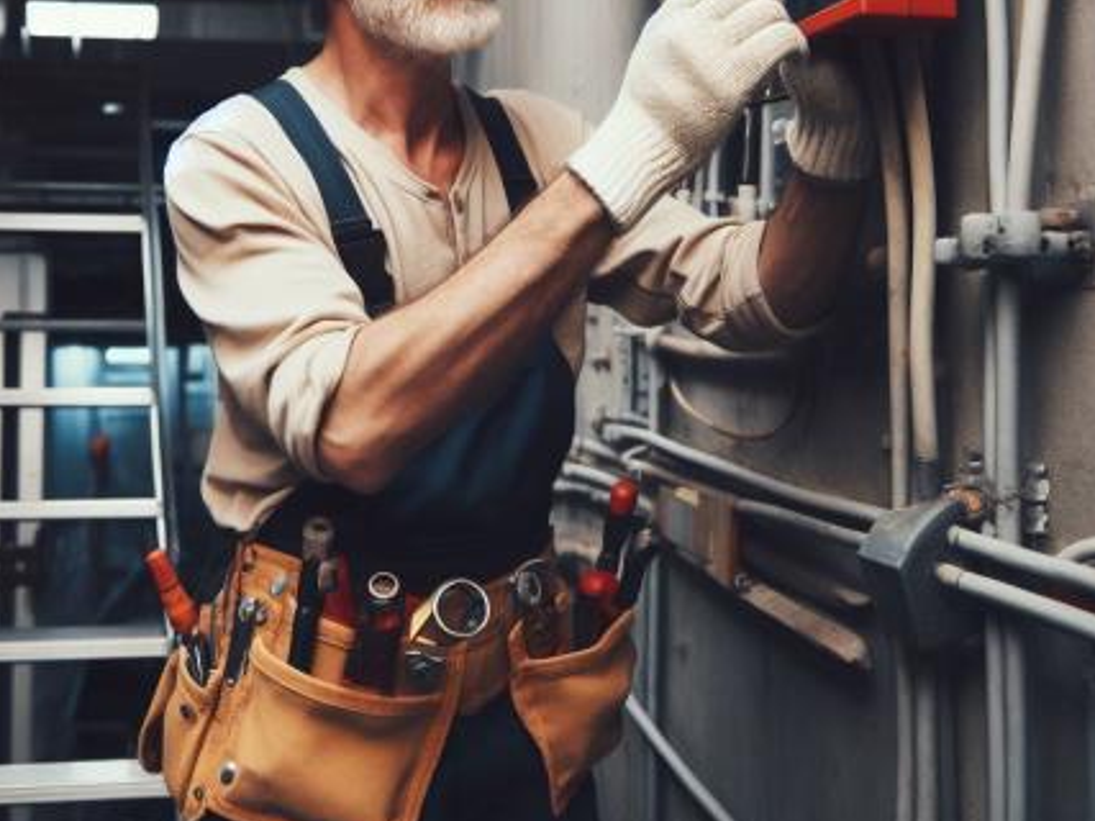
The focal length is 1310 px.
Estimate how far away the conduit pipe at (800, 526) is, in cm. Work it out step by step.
Opposite edges: (735, 503), (864, 541)
Physical span across the view ≈ 16.9 cm
Apparent span = √((864 − 735)² + (541 − 503)²) = 134 px
Distance from the camera = focal length × physical span / apparent span = 1310 × 16.9 / 134 = 165.2 cm
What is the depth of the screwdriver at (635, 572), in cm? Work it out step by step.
Opposite edges: (645, 529), (618, 610)
Physical span across the view ≈ 10.9 cm
Apparent span = √((645 − 618)² + (610 − 529)²) = 85 px
Distance from the camera = focal length × physical span / apparent span = 1310 × 10.9 / 85 = 168.0 cm
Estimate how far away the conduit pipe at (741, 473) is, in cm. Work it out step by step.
Opposite edges: (598, 425), (875, 522)
Physical span across the view ≈ 40.4 cm
Apparent span = √((875 − 598)² + (522 − 425)²) = 293 px
Distance from the camera = focal length × physical span / apparent span = 1310 × 40.4 / 293 = 180.6 cm
